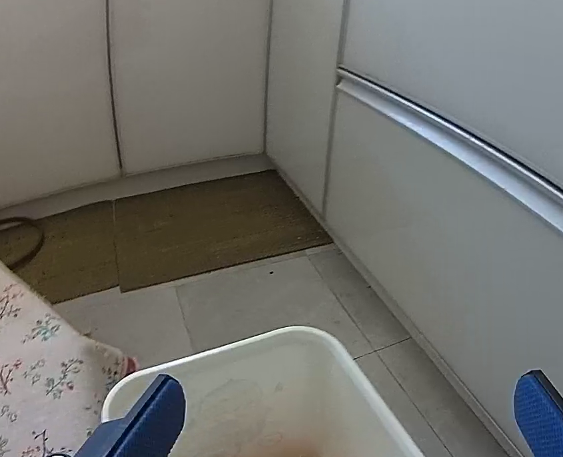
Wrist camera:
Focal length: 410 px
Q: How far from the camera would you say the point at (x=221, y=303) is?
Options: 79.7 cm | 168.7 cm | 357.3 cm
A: 79.7 cm
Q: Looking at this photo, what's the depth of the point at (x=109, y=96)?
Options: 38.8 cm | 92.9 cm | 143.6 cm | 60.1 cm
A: 92.9 cm
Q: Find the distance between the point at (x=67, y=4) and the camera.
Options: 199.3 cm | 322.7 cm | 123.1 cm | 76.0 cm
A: 76.0 cm
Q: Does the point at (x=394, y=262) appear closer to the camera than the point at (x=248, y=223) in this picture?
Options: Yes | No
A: Yes
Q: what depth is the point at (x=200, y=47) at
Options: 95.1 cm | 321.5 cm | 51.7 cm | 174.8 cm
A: 95.1 cm
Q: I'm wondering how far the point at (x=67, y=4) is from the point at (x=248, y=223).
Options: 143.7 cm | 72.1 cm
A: 72.1 cm
